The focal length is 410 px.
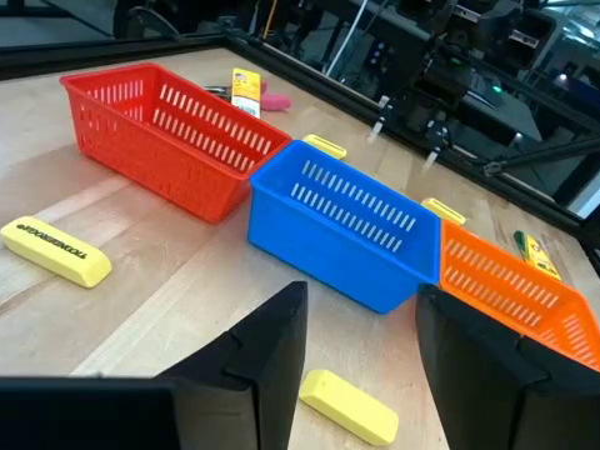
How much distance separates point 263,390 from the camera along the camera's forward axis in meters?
0.062

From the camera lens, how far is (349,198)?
0.387m

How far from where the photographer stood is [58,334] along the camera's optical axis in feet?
0.699

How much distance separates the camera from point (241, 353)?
6.7 cm

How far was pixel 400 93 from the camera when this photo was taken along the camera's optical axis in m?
0.708

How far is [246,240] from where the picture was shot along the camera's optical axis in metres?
0.332

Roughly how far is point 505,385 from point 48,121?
15.59 inches

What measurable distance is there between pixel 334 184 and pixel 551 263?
385 millimetres

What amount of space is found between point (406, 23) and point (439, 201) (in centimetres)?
73.5

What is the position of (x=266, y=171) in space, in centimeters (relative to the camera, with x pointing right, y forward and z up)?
(-2.5, 31.3, 4.1)

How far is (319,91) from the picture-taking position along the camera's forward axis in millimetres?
733

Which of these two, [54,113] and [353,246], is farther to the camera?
[54,113]

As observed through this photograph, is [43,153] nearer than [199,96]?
Yes

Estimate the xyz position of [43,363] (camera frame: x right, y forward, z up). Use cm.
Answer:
(-12.3, 19.9, -6.7)

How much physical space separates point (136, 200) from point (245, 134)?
123 millimetres

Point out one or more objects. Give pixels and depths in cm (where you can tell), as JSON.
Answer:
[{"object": "yellow packet", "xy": [246, 90], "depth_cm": 54.5}, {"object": "red tray", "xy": [158, 134]}, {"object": "yellow stick", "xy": [54, 248], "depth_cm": 24.2}]

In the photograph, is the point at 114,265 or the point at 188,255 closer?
the point at 114,265

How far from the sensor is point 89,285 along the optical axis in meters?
0.240
